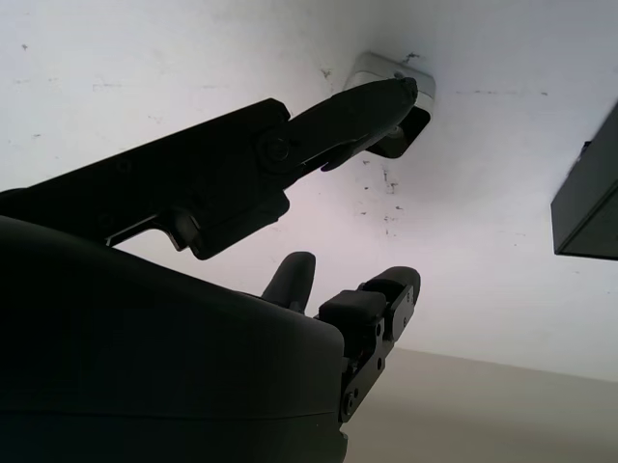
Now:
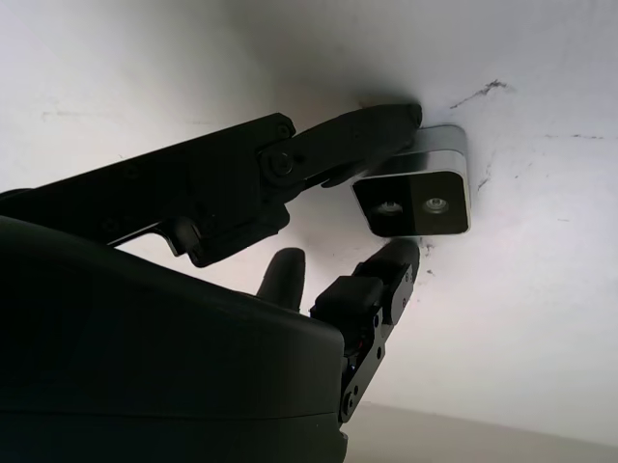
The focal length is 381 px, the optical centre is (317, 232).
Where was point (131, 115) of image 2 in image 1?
[160, 84]
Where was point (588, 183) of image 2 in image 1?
[496, 127]
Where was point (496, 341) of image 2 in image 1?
[465, 270]
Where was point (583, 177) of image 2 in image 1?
[491, 122]
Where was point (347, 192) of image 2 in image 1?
hidden
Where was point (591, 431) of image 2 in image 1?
[567, 361]
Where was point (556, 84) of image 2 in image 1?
[453, 55]
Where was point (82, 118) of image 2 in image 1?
[123, 87]
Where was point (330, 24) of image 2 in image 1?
[296, 17]
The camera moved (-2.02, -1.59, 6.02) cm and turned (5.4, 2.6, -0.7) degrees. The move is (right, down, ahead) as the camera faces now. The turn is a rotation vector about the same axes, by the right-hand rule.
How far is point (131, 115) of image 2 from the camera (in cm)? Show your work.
Same point in image 1: (160, 84)
Lens distortion: small
Without the rotation = (160, 84) rotated by (-5.4, -2.6, 0.7) degrees = (146, 120)
Parallax in x = 146 - 131 = 15 px
Pixels from centre = 146 - 317 = -171 px
Depth = (focal length × move right - pixels from centre × move ahead) / parallax = (381 × (-2.02) - (-171) × 6.02) / 15 = (-769.62 - (-1029.42)) / 15 = 259.8 / 15 = 17.3 cm
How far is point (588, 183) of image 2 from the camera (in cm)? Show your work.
Same point in image 1: (496, 127)
Lens distortion: small
Without the rotation = (496, 127) rotated by (-5.4, -2.6, 0.7) degrees = (473, 168)
Parallax in x = 473 - 588 = -115 px
Pixels from centre = 473 - 317 = 156 px
Depth = (focal length × move right - pixels from centre × move ahead) / parallax = (381 × (-2.02) - 156 × 6.02) / (-115) = (-769.62 - 939.12) / (-115) = -1708.74 / (-115) = 14.9 cm
